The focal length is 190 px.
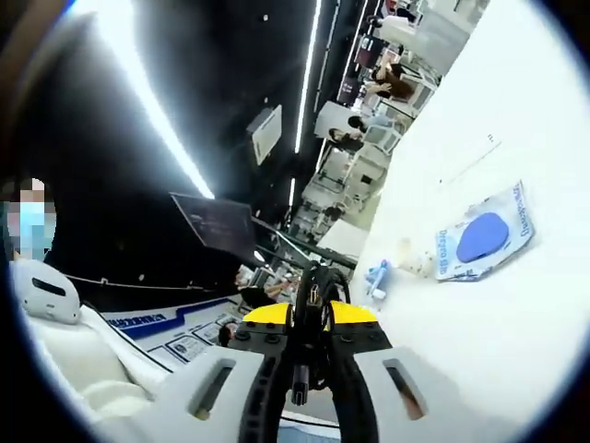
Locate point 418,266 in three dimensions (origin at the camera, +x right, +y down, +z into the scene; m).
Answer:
(0.216, 0.100, 0.324)

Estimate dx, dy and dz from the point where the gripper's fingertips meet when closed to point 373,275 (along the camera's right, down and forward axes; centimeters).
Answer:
(16.3, 10.1, 33.8)

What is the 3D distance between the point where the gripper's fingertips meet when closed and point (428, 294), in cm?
30.5

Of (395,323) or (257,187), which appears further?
(257,187)

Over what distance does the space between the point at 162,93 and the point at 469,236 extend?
2.31 m

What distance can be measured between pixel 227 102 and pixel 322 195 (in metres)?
3.51

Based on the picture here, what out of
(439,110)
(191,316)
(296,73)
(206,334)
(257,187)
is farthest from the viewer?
(257,187)

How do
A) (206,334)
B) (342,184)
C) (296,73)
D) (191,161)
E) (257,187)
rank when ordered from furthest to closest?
(342,184) → (257,187) → (296,73) → (206,334) → (191,161)

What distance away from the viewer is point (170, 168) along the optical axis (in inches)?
79.38

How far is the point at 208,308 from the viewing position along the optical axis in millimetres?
3756

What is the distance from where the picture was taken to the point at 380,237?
28.87 inches

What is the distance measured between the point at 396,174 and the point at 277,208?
15.304ft

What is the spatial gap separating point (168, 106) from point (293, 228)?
440.9cm

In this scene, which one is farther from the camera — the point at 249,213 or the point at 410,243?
the point at 249,213

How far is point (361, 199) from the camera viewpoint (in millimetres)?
4912

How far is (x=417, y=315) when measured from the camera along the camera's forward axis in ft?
0.99

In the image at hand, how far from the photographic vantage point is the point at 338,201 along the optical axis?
510.0 centimetres

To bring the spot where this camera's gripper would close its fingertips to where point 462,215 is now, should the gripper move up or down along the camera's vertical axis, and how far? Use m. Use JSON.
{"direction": "up", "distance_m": 0.054}

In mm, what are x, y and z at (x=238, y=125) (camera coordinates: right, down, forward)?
(-1070, -1399, 2710)

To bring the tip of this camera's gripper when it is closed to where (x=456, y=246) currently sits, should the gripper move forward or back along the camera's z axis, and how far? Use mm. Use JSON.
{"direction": "forward", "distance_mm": 143}

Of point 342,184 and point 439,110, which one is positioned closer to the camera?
point 439,110

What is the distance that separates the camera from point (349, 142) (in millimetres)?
3571

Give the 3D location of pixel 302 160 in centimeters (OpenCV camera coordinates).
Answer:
(-9.4, -150.7, 522.3)

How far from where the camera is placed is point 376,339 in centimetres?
6.6

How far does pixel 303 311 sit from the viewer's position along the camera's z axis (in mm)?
99

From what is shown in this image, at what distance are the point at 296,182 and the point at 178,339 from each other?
179.15 inches

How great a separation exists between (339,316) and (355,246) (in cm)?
229.3
